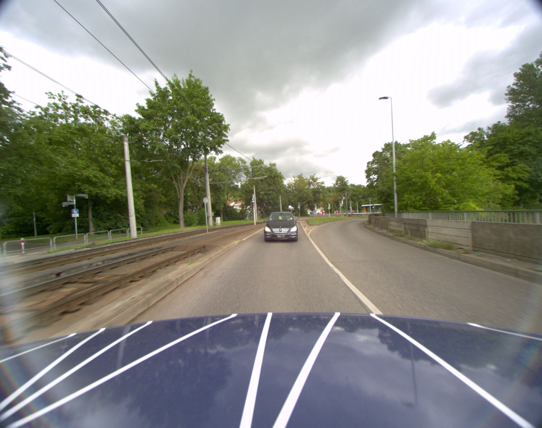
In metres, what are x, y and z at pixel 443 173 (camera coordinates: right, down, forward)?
(11.69, -2.76, 13.54)

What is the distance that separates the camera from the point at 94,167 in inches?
677

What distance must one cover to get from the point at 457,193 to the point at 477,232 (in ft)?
31.7

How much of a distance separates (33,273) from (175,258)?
3950mm

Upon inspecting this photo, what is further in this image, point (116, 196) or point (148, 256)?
point (116, 196)

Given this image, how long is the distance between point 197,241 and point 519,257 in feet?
39.2

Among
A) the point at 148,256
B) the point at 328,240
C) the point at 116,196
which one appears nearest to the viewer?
the point at 148,256

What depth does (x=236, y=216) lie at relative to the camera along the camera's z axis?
47.8 metres

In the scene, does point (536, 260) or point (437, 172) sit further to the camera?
point (437, 172)

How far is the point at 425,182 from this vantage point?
512 inches

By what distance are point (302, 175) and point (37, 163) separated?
212 feet

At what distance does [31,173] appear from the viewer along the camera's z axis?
37.8 feet

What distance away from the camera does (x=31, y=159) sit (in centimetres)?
1179

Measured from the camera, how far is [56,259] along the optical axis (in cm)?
924

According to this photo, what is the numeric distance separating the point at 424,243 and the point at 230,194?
35.7 meters

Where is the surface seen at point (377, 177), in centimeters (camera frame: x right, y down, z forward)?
(1444, -500, 2714)

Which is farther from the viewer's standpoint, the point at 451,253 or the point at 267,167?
the point at 267,167

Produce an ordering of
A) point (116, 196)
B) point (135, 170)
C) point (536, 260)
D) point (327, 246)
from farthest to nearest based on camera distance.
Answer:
point (135, 170) > point (116, 196) > point (327, 246) > point (536, 260)

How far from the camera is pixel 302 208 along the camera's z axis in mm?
70406

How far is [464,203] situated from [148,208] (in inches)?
1282

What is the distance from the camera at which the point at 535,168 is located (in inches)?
1351

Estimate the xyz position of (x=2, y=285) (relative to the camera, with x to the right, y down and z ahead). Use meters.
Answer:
(-7.25, 1.93, 5.40)

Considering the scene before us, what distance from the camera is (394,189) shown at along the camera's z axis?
1715cm
